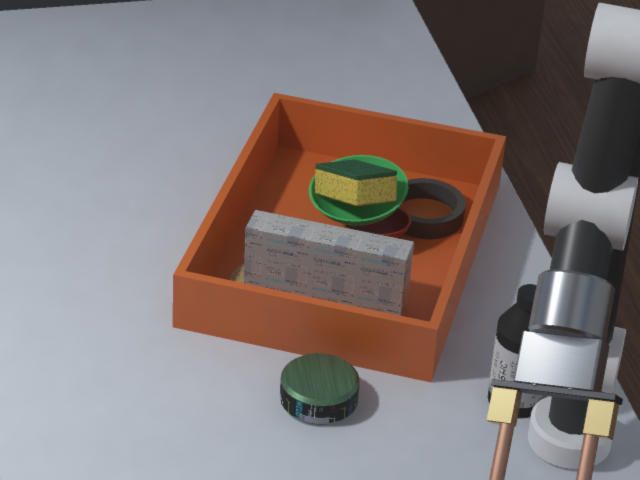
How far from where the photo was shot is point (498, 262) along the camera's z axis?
2.31 metres

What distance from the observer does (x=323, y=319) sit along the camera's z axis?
2119mm

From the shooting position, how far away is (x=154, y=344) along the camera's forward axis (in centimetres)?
215.8

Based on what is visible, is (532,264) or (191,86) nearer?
(532,264)

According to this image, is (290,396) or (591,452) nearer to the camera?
(591,452)

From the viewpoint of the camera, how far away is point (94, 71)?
2613 mm

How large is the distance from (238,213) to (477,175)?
31.3 cm

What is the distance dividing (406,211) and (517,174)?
3.997 ft

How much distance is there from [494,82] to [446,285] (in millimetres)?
1698

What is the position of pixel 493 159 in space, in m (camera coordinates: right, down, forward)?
(0.211, -0.098, 2.356)

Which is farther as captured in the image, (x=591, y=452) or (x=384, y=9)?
(x=384, y=9)

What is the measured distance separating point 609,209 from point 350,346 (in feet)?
1.59

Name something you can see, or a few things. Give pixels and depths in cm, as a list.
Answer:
- box (328, 262): 217.6 cm
- can (319, 388): 205.9 cm

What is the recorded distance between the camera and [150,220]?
2.35 metres

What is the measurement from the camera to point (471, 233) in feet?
7.32

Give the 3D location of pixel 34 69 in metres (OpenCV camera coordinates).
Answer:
(-0.385, -0.230, 2.609)

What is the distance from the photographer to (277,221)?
2193 mm

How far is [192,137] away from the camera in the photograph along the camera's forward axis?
2.50 metres
